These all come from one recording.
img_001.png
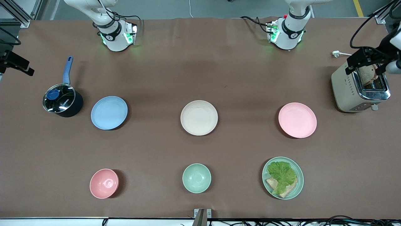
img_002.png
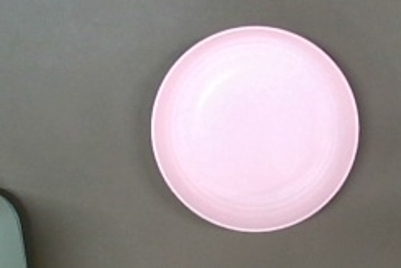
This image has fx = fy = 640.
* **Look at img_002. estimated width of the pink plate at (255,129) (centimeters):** 20
